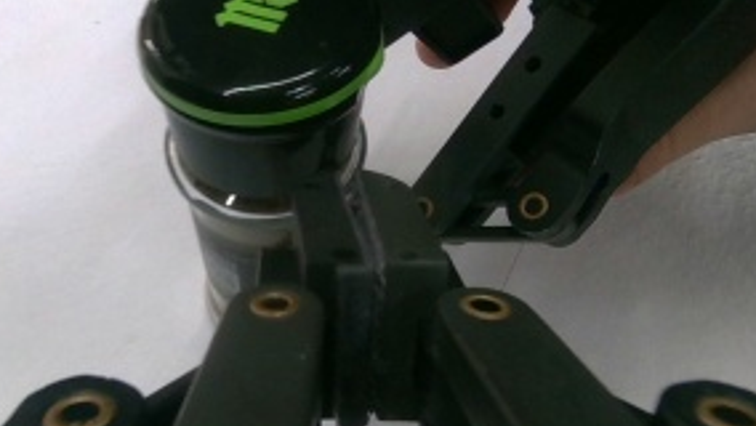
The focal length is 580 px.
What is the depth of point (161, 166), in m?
0.21
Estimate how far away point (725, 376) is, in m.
0.18
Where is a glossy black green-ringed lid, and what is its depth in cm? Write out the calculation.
Location: (259, 25)
Opposite edges: (139, 41), (381, 41)
Span in pixels = 381 - 139 = 242 px
Real span: about 3.9 cm
Distance = focal length * real span / span in pixels = 580 * 3.9 / 242 = 9.3 cm
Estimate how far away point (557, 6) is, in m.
0.10
